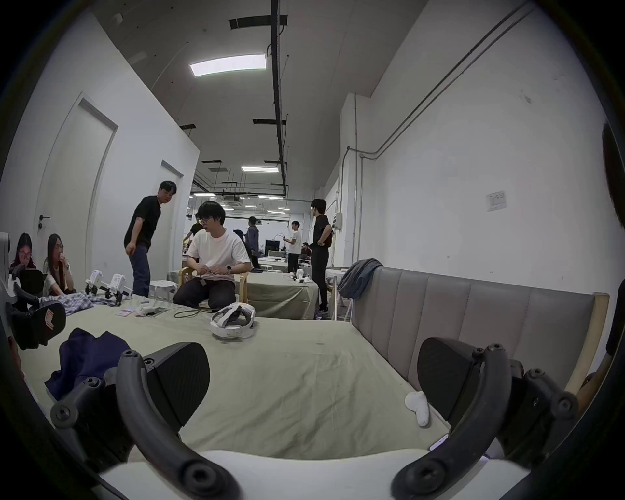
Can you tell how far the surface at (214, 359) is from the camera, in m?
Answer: 0.535 meters
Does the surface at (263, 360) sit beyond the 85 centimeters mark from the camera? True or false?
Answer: False
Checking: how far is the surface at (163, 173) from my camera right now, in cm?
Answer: 245.1 centimeters
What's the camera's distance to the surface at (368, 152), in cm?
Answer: 384.3 centimeters
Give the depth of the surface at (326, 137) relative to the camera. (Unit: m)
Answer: 5.741 meters
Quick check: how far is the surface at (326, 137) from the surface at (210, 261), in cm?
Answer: 610.0 centimeters
